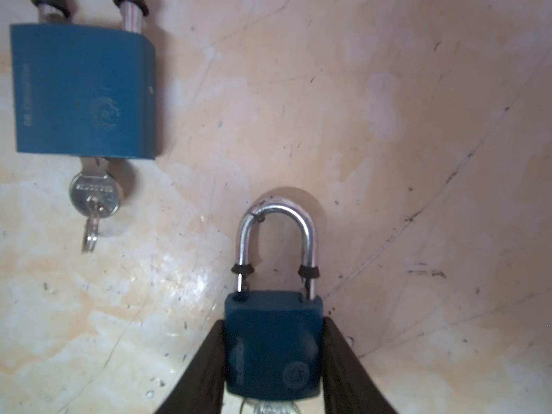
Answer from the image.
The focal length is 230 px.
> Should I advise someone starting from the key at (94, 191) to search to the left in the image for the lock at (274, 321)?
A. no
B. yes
A. no
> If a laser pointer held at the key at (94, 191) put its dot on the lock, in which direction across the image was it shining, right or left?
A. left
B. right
B. right
